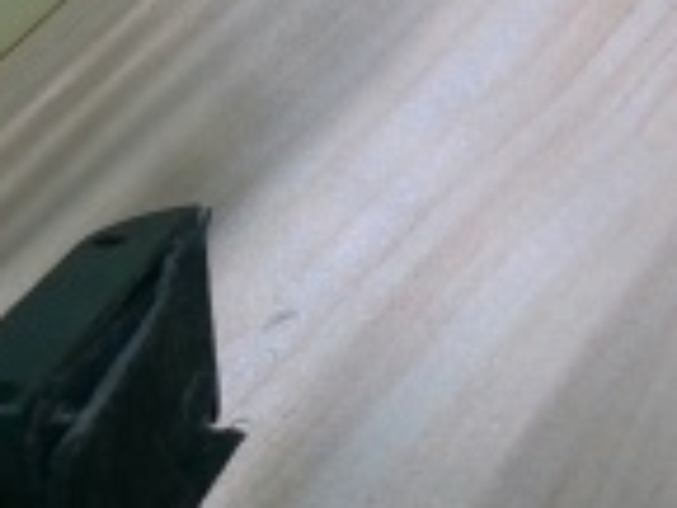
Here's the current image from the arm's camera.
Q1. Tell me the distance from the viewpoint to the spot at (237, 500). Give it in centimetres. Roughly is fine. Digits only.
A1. 13

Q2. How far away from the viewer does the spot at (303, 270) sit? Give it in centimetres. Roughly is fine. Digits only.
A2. 14

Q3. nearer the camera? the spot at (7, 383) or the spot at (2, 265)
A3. spot at (7, 383)

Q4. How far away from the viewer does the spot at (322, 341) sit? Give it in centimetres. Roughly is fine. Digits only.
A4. 13

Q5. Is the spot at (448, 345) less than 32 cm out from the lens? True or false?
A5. true

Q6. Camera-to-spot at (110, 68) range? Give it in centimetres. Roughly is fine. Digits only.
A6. 15

